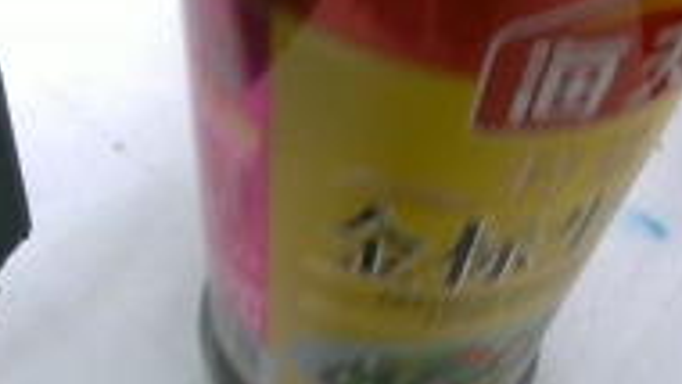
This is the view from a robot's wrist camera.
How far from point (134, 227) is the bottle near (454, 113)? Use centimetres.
13.0 cm

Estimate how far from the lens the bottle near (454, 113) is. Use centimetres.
7.5 cm

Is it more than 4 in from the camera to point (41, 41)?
yes

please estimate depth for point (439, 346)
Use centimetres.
10.4 cm

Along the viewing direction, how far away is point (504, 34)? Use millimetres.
69 mm

